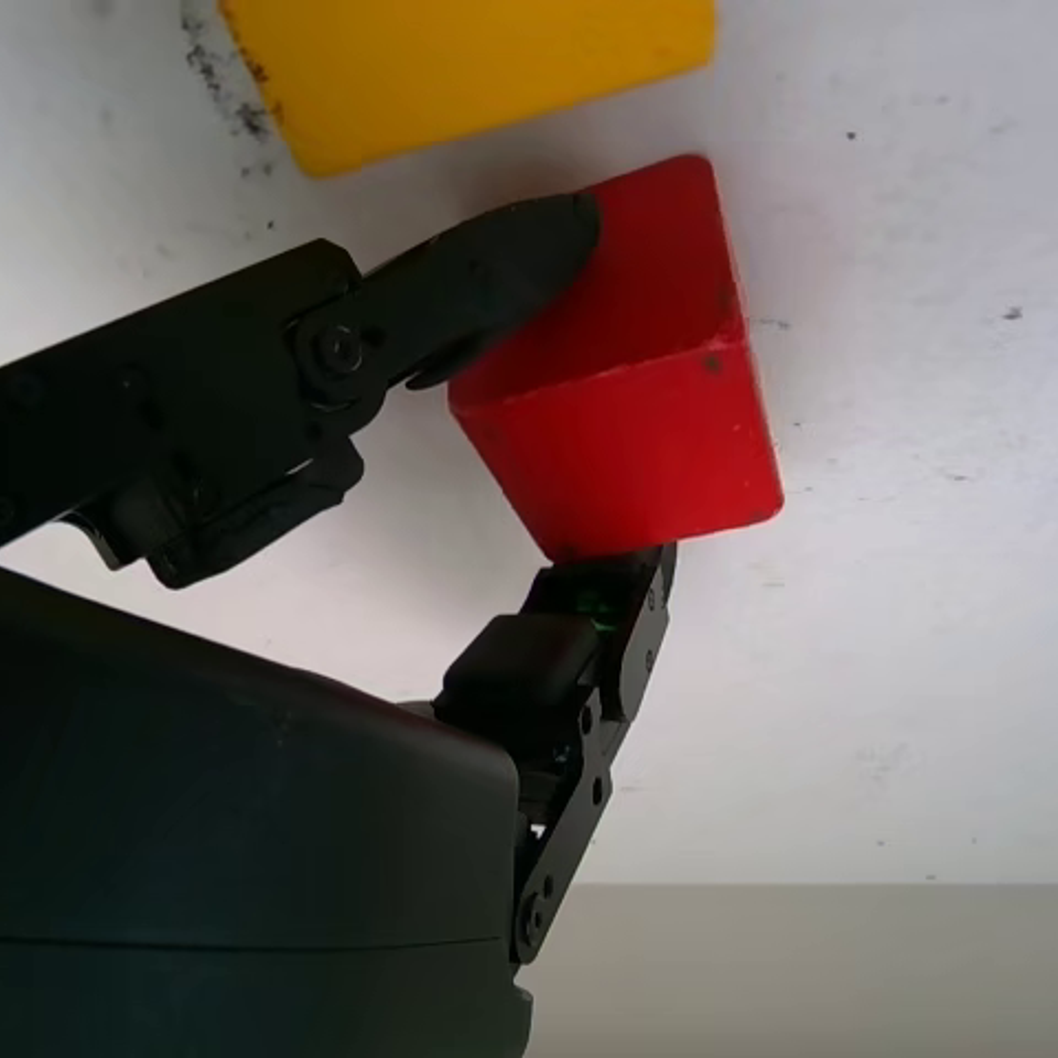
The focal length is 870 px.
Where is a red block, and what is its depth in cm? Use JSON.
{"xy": [629, 411], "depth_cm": 12.4}
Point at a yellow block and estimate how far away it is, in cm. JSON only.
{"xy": [452, 67], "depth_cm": 9.1}
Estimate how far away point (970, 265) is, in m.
0.164
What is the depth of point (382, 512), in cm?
23.0
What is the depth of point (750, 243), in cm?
16.3
